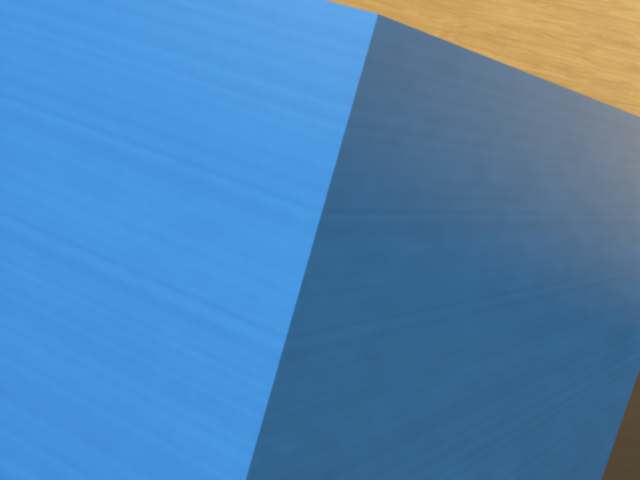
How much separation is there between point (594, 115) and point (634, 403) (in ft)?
2.336

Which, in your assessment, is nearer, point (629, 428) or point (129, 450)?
point (129, 450)

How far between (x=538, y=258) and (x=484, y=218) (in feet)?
0.149

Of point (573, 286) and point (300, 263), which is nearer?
point (300, 263)

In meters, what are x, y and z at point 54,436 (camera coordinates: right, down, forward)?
(-0.042, 0.031, 0.163)

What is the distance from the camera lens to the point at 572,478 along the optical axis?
365 millimetres

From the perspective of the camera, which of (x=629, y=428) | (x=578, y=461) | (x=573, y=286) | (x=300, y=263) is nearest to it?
(x=300, y=263)

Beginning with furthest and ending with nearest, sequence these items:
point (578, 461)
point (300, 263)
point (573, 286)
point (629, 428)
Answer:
point (629, 428) > point (578, 461) > point (573, 286) > point (300, 263)

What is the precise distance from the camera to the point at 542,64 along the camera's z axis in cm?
279.6

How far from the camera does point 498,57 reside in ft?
9.370

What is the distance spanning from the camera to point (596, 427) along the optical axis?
1.222 ft

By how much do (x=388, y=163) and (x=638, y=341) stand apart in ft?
0.872

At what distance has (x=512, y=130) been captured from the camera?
0.193 metres

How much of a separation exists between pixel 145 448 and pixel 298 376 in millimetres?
26

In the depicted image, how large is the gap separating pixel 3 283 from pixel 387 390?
0.221 feet

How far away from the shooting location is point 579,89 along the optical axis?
2748 mm

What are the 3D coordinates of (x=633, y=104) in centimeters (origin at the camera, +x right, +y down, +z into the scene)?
(80.9, -35.0, 268.1)

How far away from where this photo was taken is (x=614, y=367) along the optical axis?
364mm

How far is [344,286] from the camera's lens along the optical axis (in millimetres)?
153

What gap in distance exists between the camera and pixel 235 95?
0.145 m

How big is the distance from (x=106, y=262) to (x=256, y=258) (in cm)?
2.7

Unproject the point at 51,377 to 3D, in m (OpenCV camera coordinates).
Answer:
(-0.042, 0.022, 0.163)

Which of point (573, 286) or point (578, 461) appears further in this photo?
point (578, 461)
